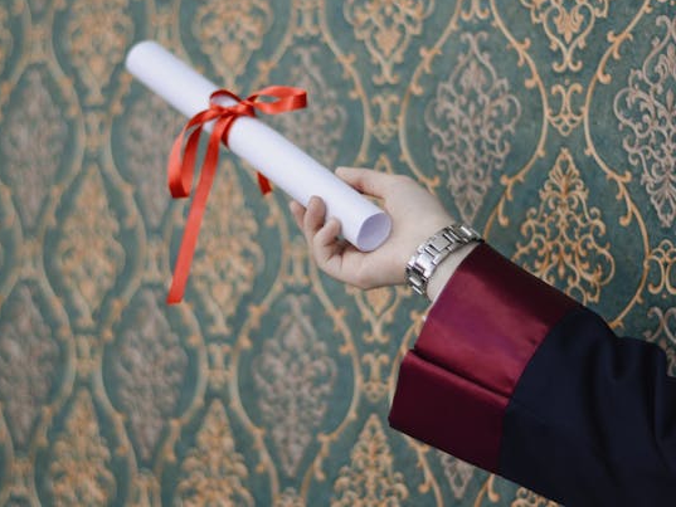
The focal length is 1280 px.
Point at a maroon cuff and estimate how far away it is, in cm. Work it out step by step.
Location: (473, 355)
Edges: (433, 443), (516, 267)
Apparent size = √((516 - 433)² + (443 - 267)²) = 195 px
Physical size ≈ 14.8 cm
Distance from the camera = focal length × physical size / apparent size = 1280 × 14.8 / 195 = 97.1 cm
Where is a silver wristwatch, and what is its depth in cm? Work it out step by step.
Location: (437, 253)
Edges: (408, 281), (467, 225)
Apparent size = √((467 - 408)² + (281 - 225)²) = 81 px
Physical size ≈ 6.5 cm
Distance from the camera = focal length × physical size / apparent size = 1280 × 6.5 / 81 = 102.7 cm
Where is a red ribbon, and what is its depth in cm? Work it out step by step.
Location: (210, 161)
Edges: (168, 302), (263, 88)
Apparent size = √((263 - 168)² + (302 - 88)²) = 234 px
Physical size ≈ 21.5 cm
Distance from the camera = focal length × physical size / apparent size = 1280 × 21.5 / 234 = 117.6 cm
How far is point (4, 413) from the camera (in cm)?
146.4
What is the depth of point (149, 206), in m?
1.406
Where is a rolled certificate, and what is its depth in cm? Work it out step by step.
Location: (262, 146)
Edges: (131, 48), (385, 237)
Apparent size = √((385 - 131)² + (237 - 48)²) = 317 px
Physical size ≈ 27.7 cm
Distance from the camera = focal length × physical size / apparent size = 1280 × 27.7 / 317 = 111.8 cm
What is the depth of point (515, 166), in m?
1.302
